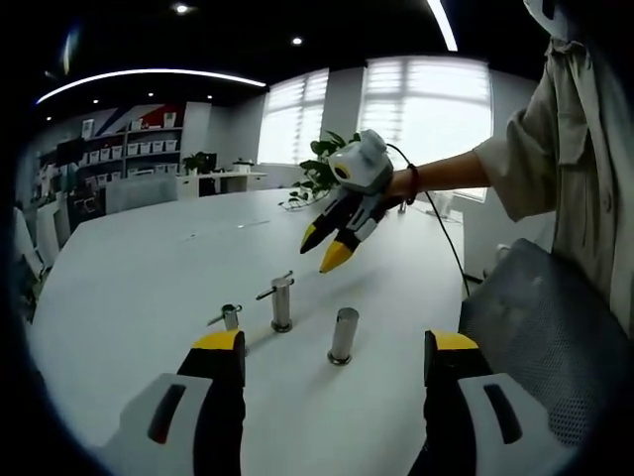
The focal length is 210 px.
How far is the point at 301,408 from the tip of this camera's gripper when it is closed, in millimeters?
94

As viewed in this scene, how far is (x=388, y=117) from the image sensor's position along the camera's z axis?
2.277 meters

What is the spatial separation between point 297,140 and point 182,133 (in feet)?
10.072

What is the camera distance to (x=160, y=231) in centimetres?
45.8

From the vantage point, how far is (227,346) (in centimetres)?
8.1

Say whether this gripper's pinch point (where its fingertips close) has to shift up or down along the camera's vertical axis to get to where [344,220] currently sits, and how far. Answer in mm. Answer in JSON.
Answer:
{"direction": "up", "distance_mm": 91}

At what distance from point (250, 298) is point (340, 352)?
0.512 ft

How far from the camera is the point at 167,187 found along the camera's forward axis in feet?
2.651

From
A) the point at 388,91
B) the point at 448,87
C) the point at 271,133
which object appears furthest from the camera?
the point at 271,133

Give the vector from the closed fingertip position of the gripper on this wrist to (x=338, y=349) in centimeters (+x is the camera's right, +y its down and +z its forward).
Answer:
(0.3, 4.8, 7.3)

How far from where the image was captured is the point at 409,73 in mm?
1919

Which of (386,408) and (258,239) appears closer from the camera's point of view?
(386,408)

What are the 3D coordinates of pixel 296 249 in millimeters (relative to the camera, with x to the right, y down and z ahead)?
(-78, 17, 467)

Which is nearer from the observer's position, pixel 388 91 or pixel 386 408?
pixel 386 408

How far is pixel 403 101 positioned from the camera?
6.881 ft

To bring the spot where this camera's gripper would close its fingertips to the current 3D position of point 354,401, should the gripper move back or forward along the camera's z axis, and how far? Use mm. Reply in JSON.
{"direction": "forward", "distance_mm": 36}

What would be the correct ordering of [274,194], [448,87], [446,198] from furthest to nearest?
1. [448,87]
2. [446,198]
3. [274,194]

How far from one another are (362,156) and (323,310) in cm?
21.3

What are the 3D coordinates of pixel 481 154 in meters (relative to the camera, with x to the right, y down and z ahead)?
(0.236, -0.137, 0.245)

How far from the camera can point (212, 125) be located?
4.113 meters

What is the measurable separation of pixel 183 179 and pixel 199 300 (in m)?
2.741

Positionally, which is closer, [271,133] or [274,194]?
[274,194]

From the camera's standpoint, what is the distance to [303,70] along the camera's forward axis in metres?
2.796

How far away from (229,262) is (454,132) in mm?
2520

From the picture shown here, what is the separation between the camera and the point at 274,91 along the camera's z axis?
134.72 inches

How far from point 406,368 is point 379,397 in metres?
0.051

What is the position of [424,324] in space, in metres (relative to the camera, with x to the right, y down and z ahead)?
(0.133, 0.119, 0.263)
